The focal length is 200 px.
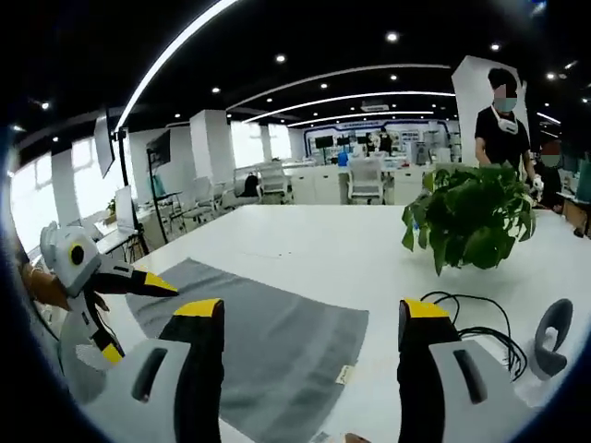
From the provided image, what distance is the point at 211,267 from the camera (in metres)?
0.618

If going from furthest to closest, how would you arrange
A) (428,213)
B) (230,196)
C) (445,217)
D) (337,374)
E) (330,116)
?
1. (330,116)
2. (230,196)
3. (428,213)
4. (445,217)
5. (337,374)

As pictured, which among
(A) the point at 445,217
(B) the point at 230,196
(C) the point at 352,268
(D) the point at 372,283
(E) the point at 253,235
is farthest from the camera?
(B) the point at 230,196

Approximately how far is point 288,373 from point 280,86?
4785 mm

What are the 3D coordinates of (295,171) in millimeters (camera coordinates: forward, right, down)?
(3283, -180, -749)

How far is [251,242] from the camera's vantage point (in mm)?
791

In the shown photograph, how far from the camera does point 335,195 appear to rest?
288.0 centimetres

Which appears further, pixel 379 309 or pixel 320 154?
pixel 320 154

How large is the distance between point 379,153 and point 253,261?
3.114 m

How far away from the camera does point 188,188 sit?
4.485 metres

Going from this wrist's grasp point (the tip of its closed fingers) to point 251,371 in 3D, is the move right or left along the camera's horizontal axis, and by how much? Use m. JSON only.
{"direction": "left", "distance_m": 0.107}

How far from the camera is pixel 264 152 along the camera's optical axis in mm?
5970

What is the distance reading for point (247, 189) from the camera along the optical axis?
9.989 ft

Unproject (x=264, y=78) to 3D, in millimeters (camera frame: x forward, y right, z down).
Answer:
(3377, -879, -2919)

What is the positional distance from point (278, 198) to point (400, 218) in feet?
8.447

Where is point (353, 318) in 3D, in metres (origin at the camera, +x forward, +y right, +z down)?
(0.359, 0.100, 0.218)

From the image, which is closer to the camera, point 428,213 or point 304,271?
point 428,213

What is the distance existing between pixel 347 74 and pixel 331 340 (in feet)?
15.801

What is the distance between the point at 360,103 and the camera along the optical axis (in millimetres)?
5499

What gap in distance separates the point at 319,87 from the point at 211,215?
405.5 centimetres

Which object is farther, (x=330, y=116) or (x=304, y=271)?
(x=330, y=116)

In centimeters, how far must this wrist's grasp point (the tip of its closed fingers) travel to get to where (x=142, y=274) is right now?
22.4

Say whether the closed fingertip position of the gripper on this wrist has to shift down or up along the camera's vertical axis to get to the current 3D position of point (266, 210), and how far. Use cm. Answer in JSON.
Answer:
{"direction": "up", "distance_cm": 8.1}

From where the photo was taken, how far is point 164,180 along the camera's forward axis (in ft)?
12.858

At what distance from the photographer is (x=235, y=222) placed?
1.064 metres

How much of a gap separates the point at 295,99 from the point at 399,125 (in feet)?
11.403

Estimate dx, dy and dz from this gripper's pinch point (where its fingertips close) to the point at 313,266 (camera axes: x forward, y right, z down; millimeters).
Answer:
(448, 13, 100)
